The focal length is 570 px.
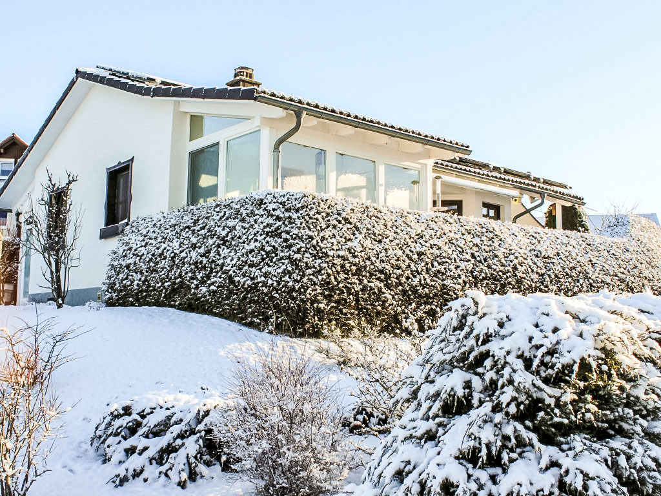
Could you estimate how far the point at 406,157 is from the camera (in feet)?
45.4

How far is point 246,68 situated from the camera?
13516 millimetres

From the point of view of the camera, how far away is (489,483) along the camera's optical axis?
2.56 m

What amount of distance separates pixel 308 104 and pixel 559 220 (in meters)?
14.4

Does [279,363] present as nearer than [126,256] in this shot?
Yes

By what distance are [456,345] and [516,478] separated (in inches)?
29.1

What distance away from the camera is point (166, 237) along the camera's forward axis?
34.9ft

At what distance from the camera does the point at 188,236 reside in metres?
10.0

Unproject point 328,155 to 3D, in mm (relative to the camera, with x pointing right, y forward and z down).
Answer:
(-35, 12164, -1994)

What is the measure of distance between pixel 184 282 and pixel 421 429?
24.8 ft

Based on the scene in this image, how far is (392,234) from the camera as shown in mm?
9656

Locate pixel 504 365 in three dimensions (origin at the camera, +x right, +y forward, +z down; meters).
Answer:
(0.87, 2.81, 0.58)

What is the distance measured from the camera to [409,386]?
3230 mm

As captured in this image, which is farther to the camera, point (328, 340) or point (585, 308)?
point (328, 340)

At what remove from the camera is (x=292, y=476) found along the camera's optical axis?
4.46m

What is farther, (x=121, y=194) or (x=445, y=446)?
(x=121, y=194)

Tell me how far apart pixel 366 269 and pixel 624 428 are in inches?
252

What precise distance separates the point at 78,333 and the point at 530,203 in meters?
16.6

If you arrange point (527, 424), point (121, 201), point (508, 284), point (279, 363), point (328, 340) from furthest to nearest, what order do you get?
point (121, 201) > point (508, 284) > point (328, 340) > point (279, 363) > point (527, 424)

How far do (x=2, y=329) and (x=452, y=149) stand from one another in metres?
11.0

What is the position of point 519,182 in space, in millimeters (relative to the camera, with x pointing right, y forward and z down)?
(6302, 18859, -2187)

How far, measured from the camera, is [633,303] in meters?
3.37

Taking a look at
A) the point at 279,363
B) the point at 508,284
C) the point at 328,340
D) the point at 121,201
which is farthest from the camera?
the point at 121,201
